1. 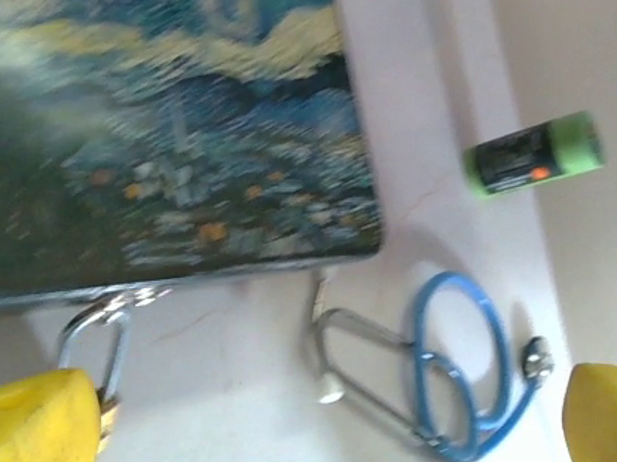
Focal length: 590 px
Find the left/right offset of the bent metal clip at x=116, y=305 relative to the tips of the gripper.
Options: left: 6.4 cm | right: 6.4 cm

left: 6.4 cm

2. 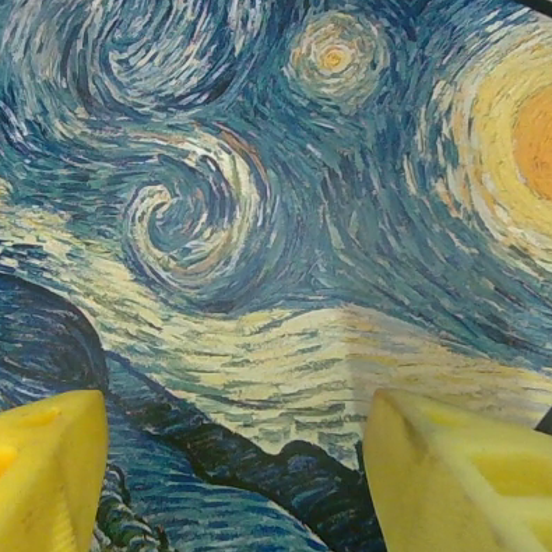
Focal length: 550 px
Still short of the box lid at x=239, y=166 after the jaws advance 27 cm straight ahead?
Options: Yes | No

No

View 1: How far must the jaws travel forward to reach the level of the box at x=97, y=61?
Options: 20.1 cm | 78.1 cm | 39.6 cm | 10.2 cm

10.2 cm

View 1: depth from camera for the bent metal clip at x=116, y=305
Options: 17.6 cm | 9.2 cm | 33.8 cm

17.6 cm

